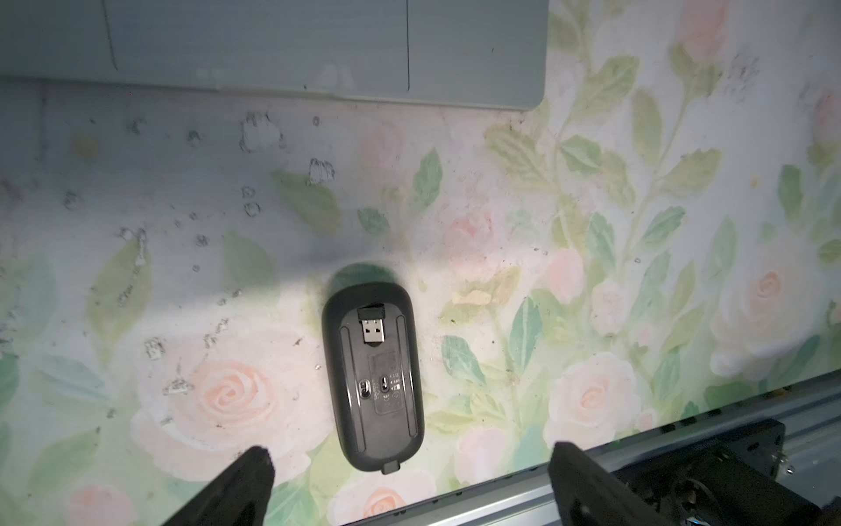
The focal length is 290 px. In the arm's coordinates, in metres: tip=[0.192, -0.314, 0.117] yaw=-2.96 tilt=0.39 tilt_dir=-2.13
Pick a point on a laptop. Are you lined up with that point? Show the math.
Laptop: pixel (272, 40)
Where the gripper would land: (374, 346)
Gap right in the picture ≈ -0.044 m
Gap up in the picture ≈ 0.149 m
Picture right, in the arm's axes = (cos(yaw), sin(yaw)) = (cos(-2.96), sin(-2.96)) = (-0.984, -0.181)
Picture up, in the arm's axes = (-sin(yaw), cos(yaw)) = (0.181, -0.984)
Move = gap right * picture right + gap up * picture up = -0.044 * (-0.984, -0.181) + 0.149 * (0.181, -0.984) = (0.070, -0.139) m
Target = tip + move = (0.192, -0.314) + (0.070, -0.139) = (0.262, -0.453) m
Length of the move = sqrt(0.070^2 + (-0.139)^2) = 0.156 m
Lined up (within 0.02 m)? 0.156 >= 0.02, so no
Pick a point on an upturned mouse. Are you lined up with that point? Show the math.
Upturned mouse: pixel (378, 410)
Where the gripper would land: (374, 346)
Gap right in the picture ≈ 0.001 m
Gap up in the picture ≈ -0.037 m
Picture right, in the arm's axes = (cos(yaw), sin(yaw)) = (cos(-2.96), sin(-2.96)) = (-0.984, -0.181)
Picture up, in the arm's axes = (-sin(yaw), cos(yaw)) = (0.181, -0.984)
Move = gap right * picture right + gap up * picture up = 0.001 * (-0.984, -0.181) + (-0.037) * (0.181, -0.984) = (-0.008, 0.036) m
Target = tip + move = (0.192, -0.314) + (-0.008, 0.036) = (0.184, -0.278) m
Length of the move = sqrt((-0.008)^2 + 0.036^2) = 0.037 m
Lined up (within 0.02 m)? 0.037 >= 0.02, so no
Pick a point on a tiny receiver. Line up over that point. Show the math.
Tiny receiver: pixel (372, 329)
Where the gripper would land: (374, 346)
Gap right in the picture ≈ 0.000 m
Gap up in the picture ≈ 0.009 m
Picture right, in the arm's axes = (cos(yaw), sin(yaw)) = (cos(-2.96), sin(-2.96)) = (-0.984, -0.181)
Picture up, in the arm's axes = (-sin(yaw), cos(yaw)) = (0.181, -0.984)
Move = gap right * picture right + gap up * picture up = 0.000 * (-0.984, -0.181) + 0.009 * (0.181, -0.984) = (0.002, -0.009) m
Target = tip + move = (0.192, -0.314) + (0.002, -0.009) = (0.194, -0.323) m
Length of the move = sqrt(0.002^2 + (-0.009)^2) = 0.009 m
Lined up to begin with (within 0.02 m)? 0.009 < 0.02, so yes
